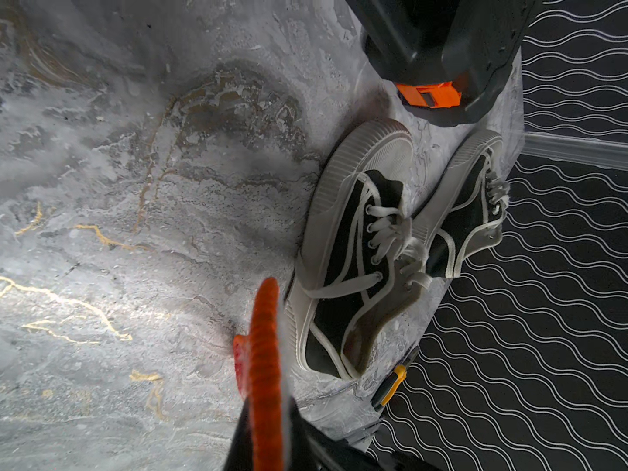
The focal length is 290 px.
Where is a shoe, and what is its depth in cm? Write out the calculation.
Pixel: (356, 233)
Edges: (320, 372), (387, 120)
Size in the image = sqrt((387 - 320)^2 + (372 - 120)^2) = 261 px
True size ≈ 22.8 cm
Distance = focal length * true size / size in the image = 290 * 22.8 / 261 = 25.3 cm
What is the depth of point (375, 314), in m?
0.301
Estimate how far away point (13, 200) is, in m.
0.141
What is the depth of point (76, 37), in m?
0.133
